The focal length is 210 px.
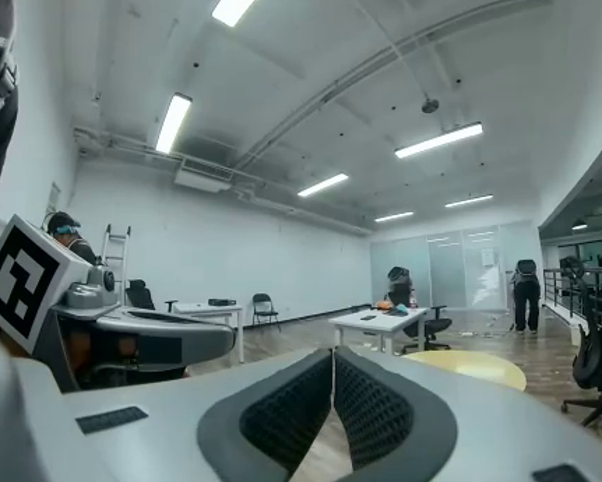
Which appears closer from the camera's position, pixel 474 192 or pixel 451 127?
pixel 451 127

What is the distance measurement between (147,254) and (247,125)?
8.995 ft

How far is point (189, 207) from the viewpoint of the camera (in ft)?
12.97

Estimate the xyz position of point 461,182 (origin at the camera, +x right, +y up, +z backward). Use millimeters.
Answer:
(4316, 1649, -4624)

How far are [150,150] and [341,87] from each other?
10.441 ft

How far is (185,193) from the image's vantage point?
12.891 feet

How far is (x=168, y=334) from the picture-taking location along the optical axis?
136 mm

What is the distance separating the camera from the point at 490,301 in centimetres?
401.7

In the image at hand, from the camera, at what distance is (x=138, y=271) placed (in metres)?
3.23

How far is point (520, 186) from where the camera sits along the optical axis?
12.104ft

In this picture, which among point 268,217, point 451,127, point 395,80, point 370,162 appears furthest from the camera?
point 268,217

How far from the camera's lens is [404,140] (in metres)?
3.45

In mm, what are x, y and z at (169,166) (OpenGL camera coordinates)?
(-2520, 1387, -3677)

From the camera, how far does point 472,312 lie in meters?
4.12

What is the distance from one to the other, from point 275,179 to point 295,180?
61.0cm

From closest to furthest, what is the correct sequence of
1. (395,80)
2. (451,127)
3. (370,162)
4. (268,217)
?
(395,80) → (451,127) → (370,162) → (268,217)

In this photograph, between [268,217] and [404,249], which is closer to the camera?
[268,217]

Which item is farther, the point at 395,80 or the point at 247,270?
the point at 247,270

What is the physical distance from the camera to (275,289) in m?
4.88

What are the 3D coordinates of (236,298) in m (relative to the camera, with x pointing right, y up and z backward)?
(-1.351, -1.178, -4.297)

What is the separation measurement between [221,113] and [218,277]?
2.91 metres

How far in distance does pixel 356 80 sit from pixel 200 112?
2155 millimetres

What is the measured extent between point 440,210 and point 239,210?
5.60 m
